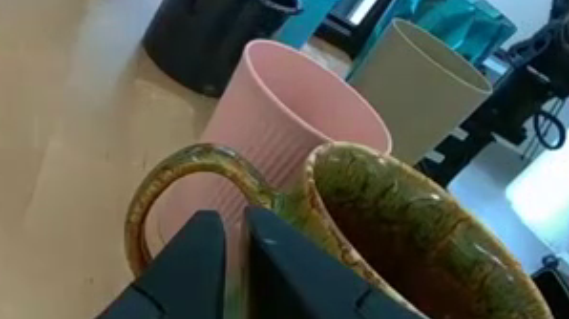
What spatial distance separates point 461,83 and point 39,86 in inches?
10.49

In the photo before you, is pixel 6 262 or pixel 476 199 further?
pixel 476 199

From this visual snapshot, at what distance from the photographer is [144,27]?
1.657 feet

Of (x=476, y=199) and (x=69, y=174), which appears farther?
(x=476, y=199)

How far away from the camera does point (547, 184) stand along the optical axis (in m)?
3.498

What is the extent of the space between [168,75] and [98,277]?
22.7 cm

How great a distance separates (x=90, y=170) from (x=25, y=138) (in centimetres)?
3.9

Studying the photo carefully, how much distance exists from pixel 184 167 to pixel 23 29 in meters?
0.245

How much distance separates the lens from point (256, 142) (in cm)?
26.3

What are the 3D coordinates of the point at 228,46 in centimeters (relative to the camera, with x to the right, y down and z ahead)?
(-4.3, -8.4, 45.5)

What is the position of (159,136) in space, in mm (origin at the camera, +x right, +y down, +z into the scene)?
(-81, -15, 392)

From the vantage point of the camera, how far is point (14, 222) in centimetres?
26.7

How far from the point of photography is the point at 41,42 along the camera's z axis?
0.393 metres

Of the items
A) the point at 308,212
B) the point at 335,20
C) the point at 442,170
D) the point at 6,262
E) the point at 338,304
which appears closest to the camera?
the point at 338,304

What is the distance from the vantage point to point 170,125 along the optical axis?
1.346 feet

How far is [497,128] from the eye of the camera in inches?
35.81

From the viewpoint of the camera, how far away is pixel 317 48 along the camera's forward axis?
746mm

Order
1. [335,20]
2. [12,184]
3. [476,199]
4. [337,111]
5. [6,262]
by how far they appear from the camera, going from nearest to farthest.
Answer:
[6,262], [12,184], [337,111], [335,20], [476,199]

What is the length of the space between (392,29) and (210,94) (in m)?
0.141

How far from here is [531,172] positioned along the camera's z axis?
3.561 meters

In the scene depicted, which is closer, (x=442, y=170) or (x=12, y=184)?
(x=12, y=184)

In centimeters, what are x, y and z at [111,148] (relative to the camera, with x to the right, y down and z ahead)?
(-10.2, -0.7, 35.2)

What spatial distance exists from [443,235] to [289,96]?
0.353 ft
